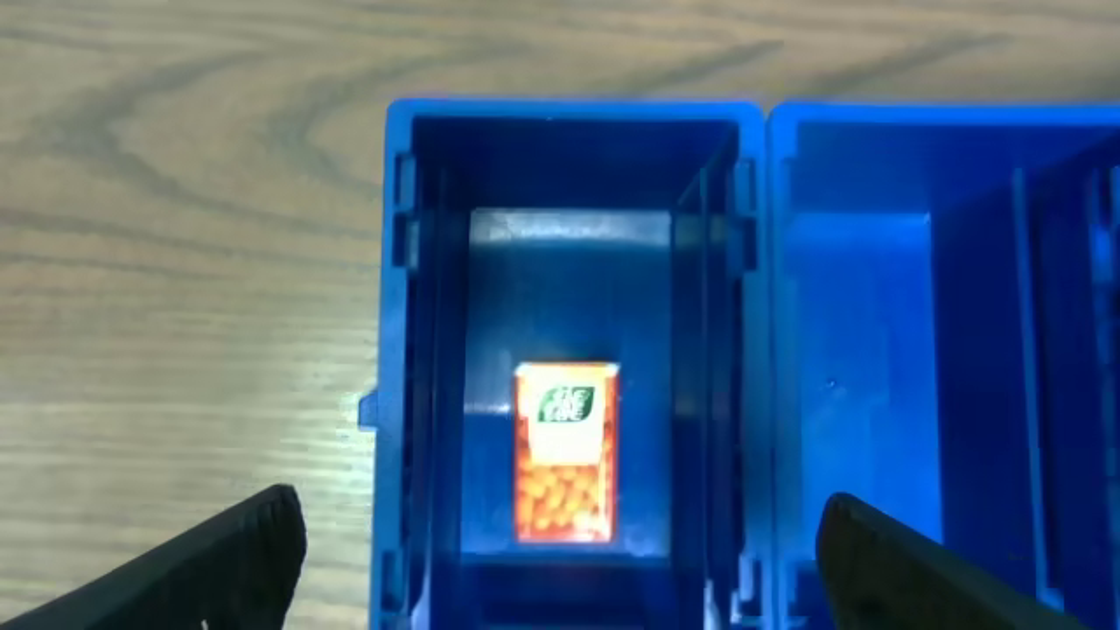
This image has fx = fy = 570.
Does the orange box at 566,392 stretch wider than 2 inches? No
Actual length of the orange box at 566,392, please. Roughly 2.4 inches
